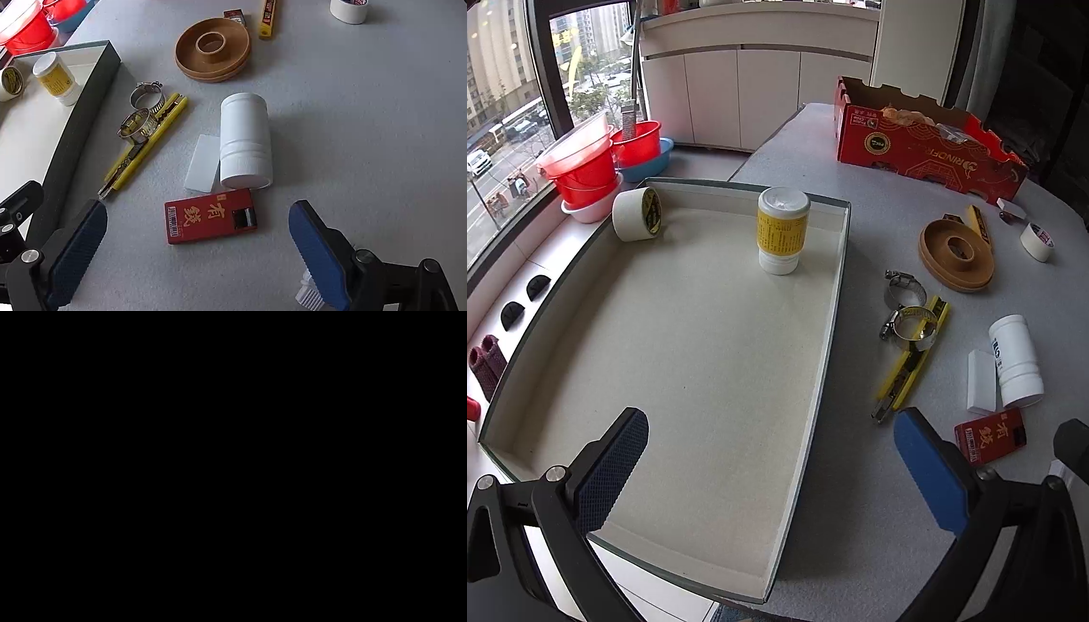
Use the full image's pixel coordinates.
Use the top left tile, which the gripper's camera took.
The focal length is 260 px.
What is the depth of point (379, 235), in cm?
15.6
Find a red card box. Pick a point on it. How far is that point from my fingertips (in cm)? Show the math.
Where the fingertips would meet: pixel (199, 203), depth ≈ 12.9 cm
Red card box: pixel (210, 215), depth ≈ 18.6 cm
Forward = object depth - fingertip depth = 18.6 - 12.9 = 5.7 cm
Right of the fingertips ≈ 0.9 cm
Down from the fingertips ≈ 2.5 cm
Straight-line distance = sqrt(forward^2 + right^2 + down^2) = sqrt(5.7^2 + 0.9^2 + 2.5^2) = 6.3 cm
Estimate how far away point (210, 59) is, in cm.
26.0
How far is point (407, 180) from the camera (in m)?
0.17
